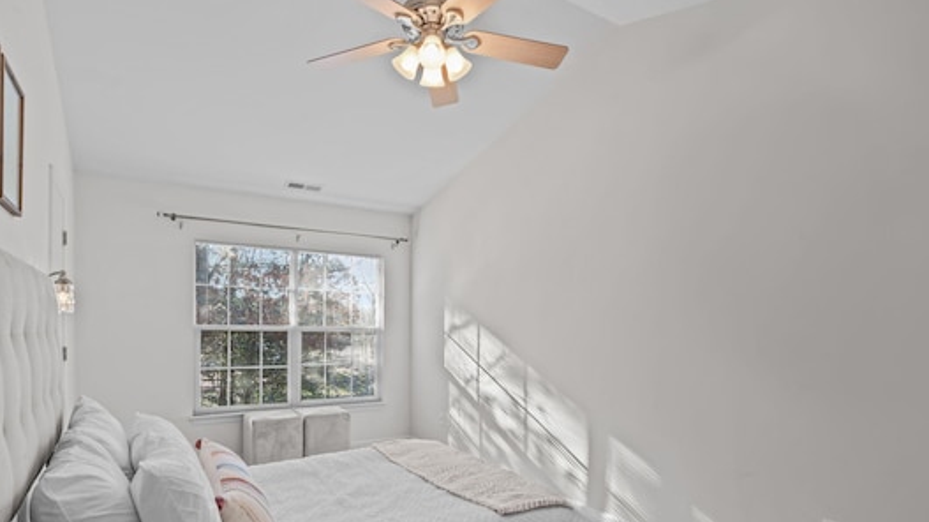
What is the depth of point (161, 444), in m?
2.20
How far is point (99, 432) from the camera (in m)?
2.22
